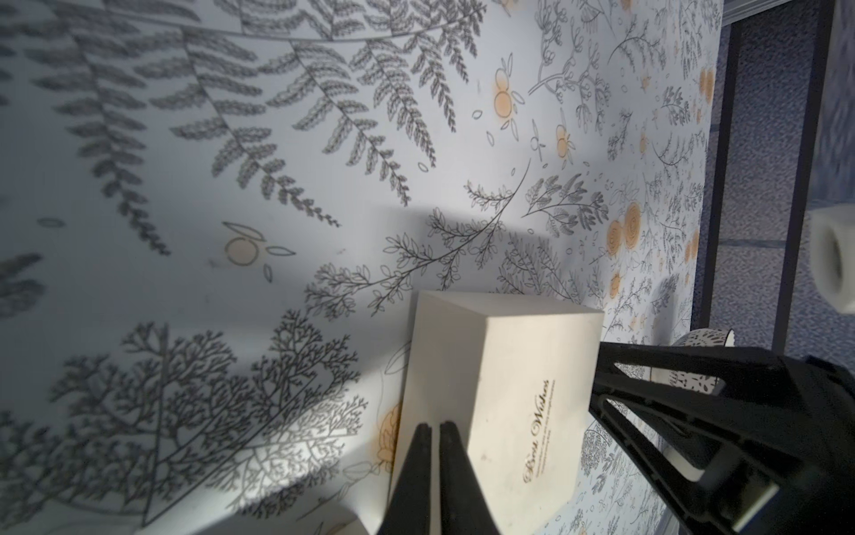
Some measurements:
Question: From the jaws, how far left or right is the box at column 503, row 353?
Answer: right by 0.023 meters

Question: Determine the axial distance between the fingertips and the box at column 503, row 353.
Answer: 0.012 meters

